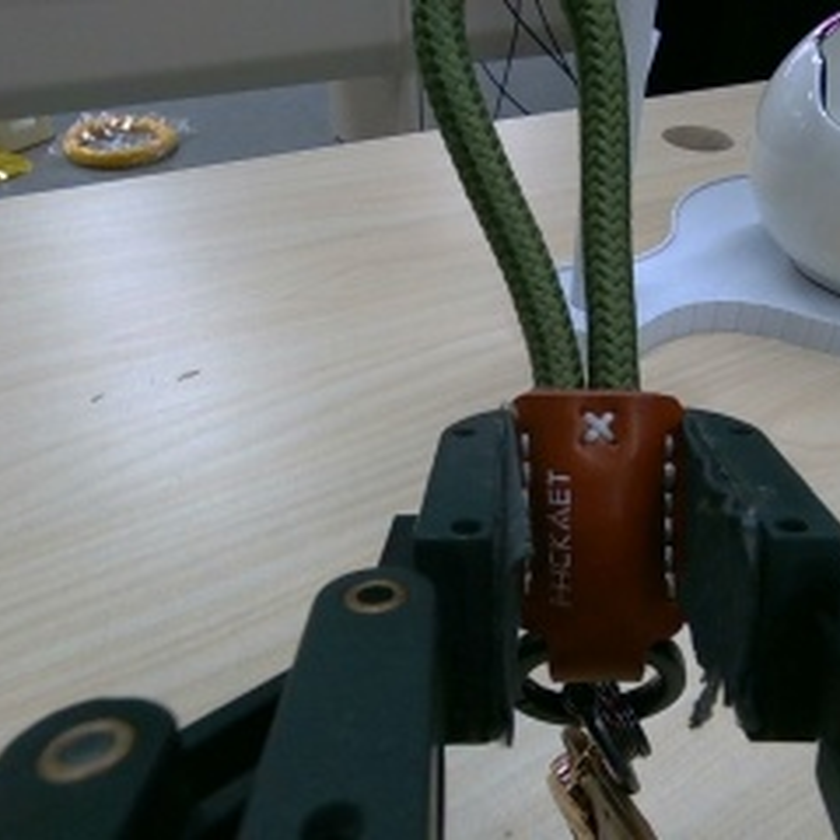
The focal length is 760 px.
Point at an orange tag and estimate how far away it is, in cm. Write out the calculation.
Position in the image: (600, 435)
Edge pixels: (598, 393), (598, 680)
Apparent size = 680 − 393 = 287 px
Actual size ≈ 3.7 cm
Depth = focal length × actual size / apparent size = 760 × 3.7 / 287 = 9.8 cm
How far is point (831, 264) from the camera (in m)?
0.321
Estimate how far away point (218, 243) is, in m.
0.373
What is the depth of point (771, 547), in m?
0.075
